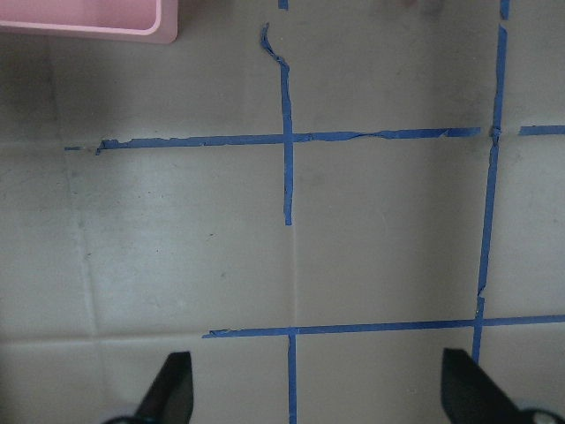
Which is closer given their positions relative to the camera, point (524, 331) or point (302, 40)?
point (302, 40)

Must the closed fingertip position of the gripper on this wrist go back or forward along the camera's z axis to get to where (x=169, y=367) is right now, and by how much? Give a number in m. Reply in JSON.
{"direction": "back", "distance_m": 0.028}

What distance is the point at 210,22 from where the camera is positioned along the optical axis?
43.0 cm

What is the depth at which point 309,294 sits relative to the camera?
19.86 inches

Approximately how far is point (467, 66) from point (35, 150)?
488mm

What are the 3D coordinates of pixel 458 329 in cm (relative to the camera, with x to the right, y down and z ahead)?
(21.9, 15.4, 52.3)

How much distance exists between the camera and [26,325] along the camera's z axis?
501 millimetres

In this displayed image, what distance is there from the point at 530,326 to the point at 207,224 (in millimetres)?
431

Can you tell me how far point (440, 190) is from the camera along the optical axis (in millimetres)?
480

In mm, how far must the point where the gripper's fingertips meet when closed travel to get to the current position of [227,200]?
332

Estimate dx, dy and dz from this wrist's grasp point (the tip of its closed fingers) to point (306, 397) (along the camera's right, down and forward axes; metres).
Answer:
(0.014, 0.189, 0.378)

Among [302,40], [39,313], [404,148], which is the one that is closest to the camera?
[302,40]

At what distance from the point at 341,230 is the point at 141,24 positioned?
31.3cm

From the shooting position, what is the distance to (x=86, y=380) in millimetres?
521

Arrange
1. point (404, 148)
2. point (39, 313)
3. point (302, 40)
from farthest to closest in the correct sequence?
point (39, 313) > point (404, 148) > point (302, 40)

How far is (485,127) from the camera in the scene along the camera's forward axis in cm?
46.5

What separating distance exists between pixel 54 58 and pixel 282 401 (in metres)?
0.49

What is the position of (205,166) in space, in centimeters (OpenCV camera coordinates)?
(-9.4, -4.9, 46.4)

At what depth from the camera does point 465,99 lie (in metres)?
0.46

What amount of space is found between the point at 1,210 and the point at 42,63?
17.5cm

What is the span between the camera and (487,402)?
11.2cm

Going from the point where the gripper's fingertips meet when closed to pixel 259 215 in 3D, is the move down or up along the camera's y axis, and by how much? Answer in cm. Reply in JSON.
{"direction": "up", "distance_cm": 5.2}

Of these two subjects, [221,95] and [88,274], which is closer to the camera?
[221,95]

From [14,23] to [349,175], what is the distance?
1.136 ft

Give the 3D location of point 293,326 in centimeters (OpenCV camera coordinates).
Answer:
(0.7, 14.7, 51.4)

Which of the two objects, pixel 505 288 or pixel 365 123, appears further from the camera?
pixel 505 288

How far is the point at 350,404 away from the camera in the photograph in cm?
54.3
